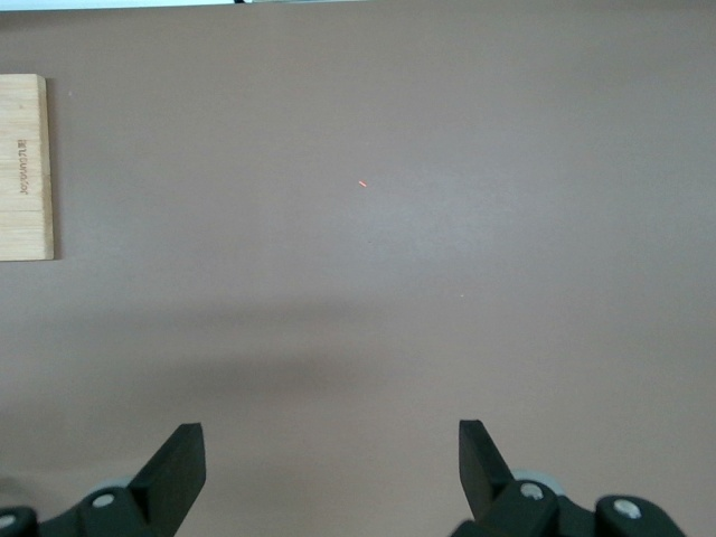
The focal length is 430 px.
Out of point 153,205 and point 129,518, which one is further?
point 153,205

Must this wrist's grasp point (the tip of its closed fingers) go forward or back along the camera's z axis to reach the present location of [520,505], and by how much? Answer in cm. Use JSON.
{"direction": "back", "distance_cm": 6.5}

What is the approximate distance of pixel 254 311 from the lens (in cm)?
57.3

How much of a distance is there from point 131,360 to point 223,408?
0.457 ft

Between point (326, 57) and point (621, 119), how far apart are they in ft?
1.285

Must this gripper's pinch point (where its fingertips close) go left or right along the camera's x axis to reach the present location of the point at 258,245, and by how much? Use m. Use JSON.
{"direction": "left", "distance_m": 0.123}

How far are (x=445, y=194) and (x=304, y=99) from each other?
221mm

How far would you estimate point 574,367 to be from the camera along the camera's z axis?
0.571 meters

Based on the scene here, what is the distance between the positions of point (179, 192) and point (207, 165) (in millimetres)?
52

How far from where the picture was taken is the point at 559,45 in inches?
21.84

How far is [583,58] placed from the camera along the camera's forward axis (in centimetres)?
55.5

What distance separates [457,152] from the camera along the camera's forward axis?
0.561 m

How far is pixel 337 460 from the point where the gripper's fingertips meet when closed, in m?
0.461

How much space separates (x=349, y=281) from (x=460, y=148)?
0.225 m

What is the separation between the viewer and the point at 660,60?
0.554 m

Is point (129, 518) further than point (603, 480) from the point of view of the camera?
No

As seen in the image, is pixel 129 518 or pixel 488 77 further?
pixel 488 77

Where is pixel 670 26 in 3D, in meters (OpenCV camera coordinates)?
(0.399, -0.314, 0.552)

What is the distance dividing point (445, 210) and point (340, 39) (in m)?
0.261

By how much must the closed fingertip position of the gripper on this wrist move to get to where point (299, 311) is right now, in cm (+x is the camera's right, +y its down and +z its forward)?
(-7.0, -0.5, 40.9)

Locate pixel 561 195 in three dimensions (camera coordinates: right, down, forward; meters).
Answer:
(0.261, -0.098, 0.562)

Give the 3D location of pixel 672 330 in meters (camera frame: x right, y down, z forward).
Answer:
(0.414, 0.080, 0.568)

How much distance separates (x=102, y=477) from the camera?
58.5 centimetres

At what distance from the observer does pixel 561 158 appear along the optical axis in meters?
0.560

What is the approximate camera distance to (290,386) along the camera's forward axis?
22.72 inches
